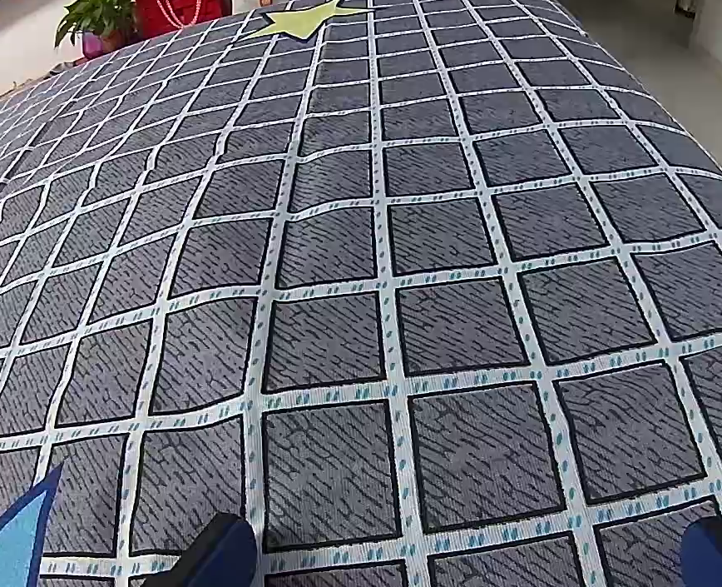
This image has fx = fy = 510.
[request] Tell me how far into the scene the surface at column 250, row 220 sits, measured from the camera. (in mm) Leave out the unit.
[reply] 207
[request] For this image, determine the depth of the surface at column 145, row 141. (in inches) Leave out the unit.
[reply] 11.3
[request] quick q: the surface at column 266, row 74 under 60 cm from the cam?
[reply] Yes
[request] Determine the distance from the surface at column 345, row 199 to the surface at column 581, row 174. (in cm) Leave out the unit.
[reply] 9.8
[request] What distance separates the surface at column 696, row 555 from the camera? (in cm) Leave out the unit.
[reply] 7.8
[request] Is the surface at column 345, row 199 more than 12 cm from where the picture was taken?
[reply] Yes
